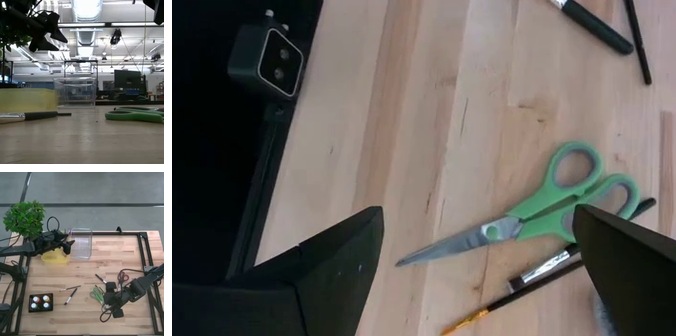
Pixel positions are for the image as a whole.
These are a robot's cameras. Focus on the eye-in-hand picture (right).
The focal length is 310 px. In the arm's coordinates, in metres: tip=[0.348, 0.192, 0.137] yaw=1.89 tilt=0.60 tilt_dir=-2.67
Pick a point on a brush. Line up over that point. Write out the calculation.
Brush: pixel (543, 270)
Where the gripper would land: (489, 233)
Offset right in the picture ~ 0.040 m
Offset up in the picture ~ -0.028 m
Picture right, in the arm's axes = (cos(yaw), sin(yaw)) = (cos(1.89), sin(1.89)) = (-0.314, 0.949)
Picture up, in the arm's axes = (-sin(yaw), cos(yaw)) = (-0.949, -0.314)
Move = offset right * picture right + offset up * picture up = 0.040 * (-0.314, 0.949) + (-0.028) * (-0.949, -0.314) = (0.014, 0.047) m
Target = tip + move = (0.348, 0.192) + (0.014, 0.047) = (0.362, 0.239) m
Distance to move = sqrt(0.014**2 + 0.047**2) = 0.049 m
Lined up before the move (within 0.02 m)? 0.049 >= 0.02, so no
